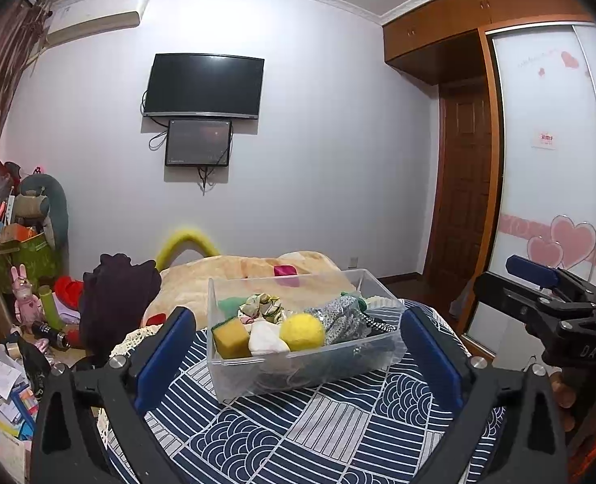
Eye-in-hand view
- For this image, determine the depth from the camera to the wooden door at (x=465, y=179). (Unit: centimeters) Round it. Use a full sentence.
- Along the camera's viewing axis, the wooden door at (x=465, y=179) is 177 cm out.
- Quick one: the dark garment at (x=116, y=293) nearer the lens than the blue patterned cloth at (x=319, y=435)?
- no
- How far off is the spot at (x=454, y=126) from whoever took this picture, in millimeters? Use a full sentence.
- Looking through the camera, the spot at (x=454, y=126) is about 1803 mm away.
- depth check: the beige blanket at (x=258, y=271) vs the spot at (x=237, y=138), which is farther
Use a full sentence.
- Given the beige blanket at (x=258, y=271) and the spot at (x=237, y=138), the farther one from the lens is the spot at (x=237, y=138).
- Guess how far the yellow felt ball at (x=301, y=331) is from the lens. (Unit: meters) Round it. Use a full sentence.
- In this image, the depth of the yellow felt ball at (x=301, y=331) is roughly 0.24 m.
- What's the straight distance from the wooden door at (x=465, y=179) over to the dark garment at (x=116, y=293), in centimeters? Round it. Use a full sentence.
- The segment joining the wooden door at (x=465, y=179) and the dark garment at (x=116, y=293) has a length of 243 cm.
